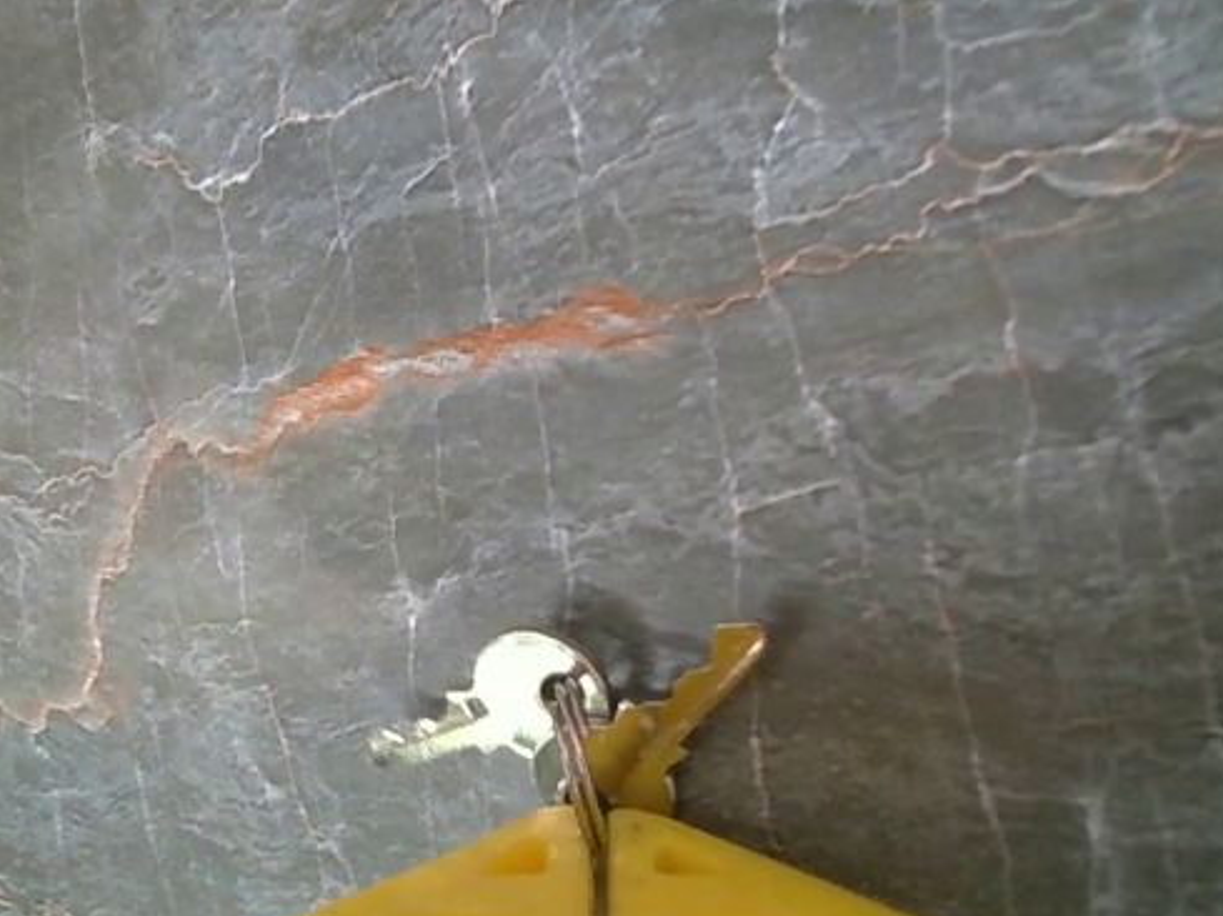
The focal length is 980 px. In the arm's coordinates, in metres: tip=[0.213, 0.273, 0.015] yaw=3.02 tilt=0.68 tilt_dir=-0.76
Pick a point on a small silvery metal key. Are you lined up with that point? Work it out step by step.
Small silvery metal key: at (488, 717)
Going straight down, the gripper lands at: (618, 853)
Offset right in the image ≈ -0.015 m
Offset up in the image ≈ 0.011 m
Image right, in the arm's axes = (cos(yaw), sin(yaw)) = (cos(3.02), sin(3.02)) = (-0.993, 0.121)
Image up, in the arm's axes = (-sin(yaw), cos(yaw)) = (-0.121, -0.993)
Move = offset right * image right + offset up * image up = -0.015 * (-0.993, 0.121) + 0.011 * (-0.121, -0.993) = (0.014, -0.013) m
Target = tip + move = (0.213, 0.273) + (0.014, -0.013) = (0.227, 0.260) m
Distance to move = sqrt(0.014^2 + (-0.013)^2) = 0.019 m
Lined up (within 0.02 m)? 0.019 < 0.02, so yes
